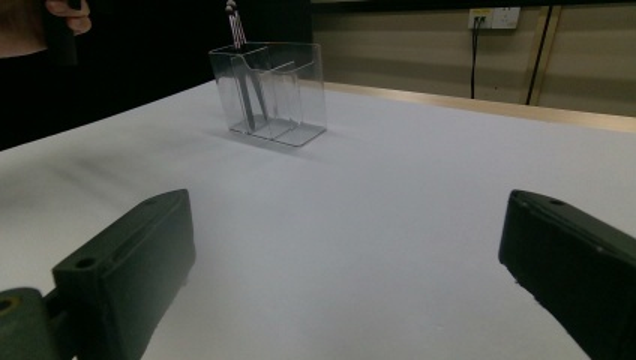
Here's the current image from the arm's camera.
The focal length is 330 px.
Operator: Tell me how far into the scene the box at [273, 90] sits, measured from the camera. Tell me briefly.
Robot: Maybe 0.345 m.
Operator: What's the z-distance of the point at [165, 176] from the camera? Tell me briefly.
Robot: 0.344 m from the camera.
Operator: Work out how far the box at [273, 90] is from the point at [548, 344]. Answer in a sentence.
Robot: My estimate is 0.301 m.
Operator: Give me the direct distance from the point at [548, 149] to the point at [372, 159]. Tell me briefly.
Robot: Looks like 0.165 m.
